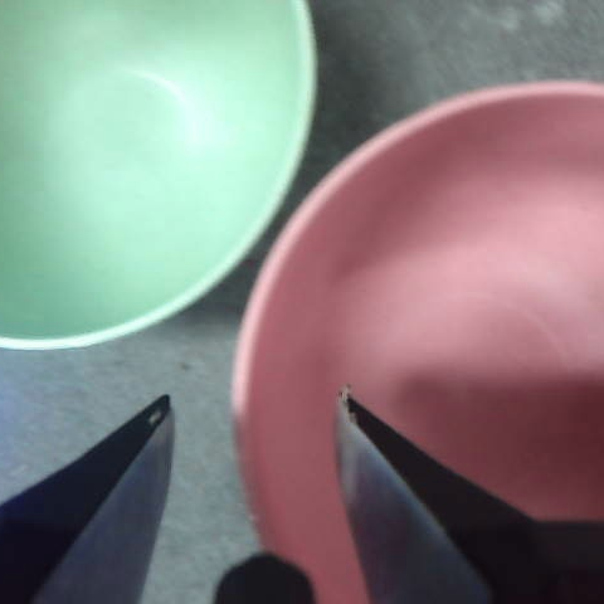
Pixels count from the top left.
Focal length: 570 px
Vertically, in the tool's frame, how far is it from the tool tip's line to the green bowl near x=69, y=151?
Options: up 0.05 metres | down 0.05 metres
Answer:
up 0.05 metres
Is the gap between the fingertips and the red bowl near x=472, y=315 smaller than 0.07 metres?
Options: No | Yes
Answer:
No
Tell me whether the green bowl near x=69, y=151 is left or right of the end effector.
Options: right | left
Answer:
left
Forward gap along the gripper's pointing direction between gripper tips and the green bowl near x=69, y=151?
Options: 0.12 metres | 0.21 metres
Answer:
0.12 metres
